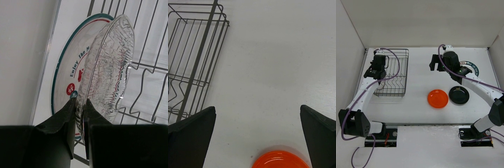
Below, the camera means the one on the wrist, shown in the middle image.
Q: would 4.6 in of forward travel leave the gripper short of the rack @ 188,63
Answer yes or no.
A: Yes.
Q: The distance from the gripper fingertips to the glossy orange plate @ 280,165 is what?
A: I'd put it at 23.5 cm.
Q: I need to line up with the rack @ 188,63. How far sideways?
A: That's 23.1 cm left.
